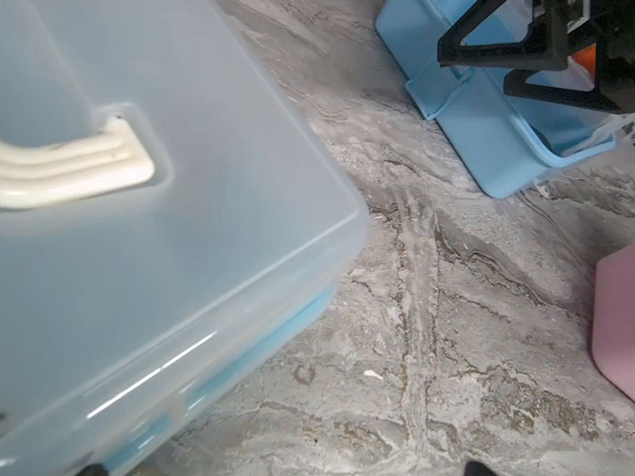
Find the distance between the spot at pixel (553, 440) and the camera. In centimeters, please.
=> about 29.4 cm
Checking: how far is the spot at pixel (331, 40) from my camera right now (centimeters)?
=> about 36.7 cm
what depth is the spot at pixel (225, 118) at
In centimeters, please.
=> about 13.4 cm
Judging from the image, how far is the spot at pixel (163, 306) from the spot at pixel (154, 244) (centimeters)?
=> about 1.8 cm
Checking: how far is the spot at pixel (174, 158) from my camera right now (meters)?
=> about 0.120 m
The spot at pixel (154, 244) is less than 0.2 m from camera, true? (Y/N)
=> Y
